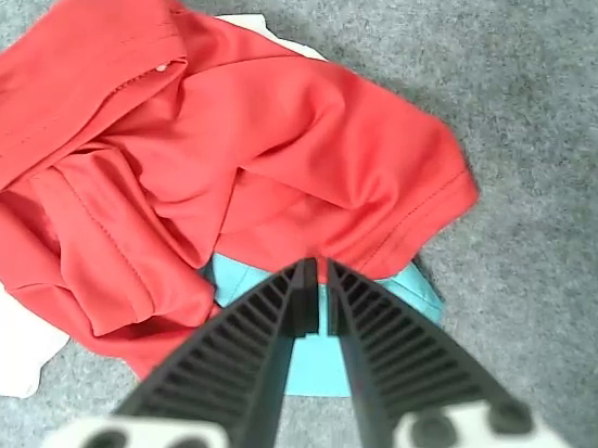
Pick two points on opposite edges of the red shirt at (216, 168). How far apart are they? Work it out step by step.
Actual span ≈ 17.1 cm
Opposite edges: (120, 356), (279, 46)
Span in pixels = √((279 − 120)² + (356 − 46)²) = 348 px
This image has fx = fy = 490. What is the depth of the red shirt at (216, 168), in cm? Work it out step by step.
Depth = focal length × actual span ÷ span in pixels = 490 × 17.1 ÷ 348 = 24.1 cm
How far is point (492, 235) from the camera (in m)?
0.27
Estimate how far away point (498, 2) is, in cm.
27.5
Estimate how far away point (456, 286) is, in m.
0.28
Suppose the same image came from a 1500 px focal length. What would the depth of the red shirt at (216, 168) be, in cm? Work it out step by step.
Depth = focal length × actual span ÷ span in pixels = 1500 × 17.1 ÷ 348 = 73.7 cm
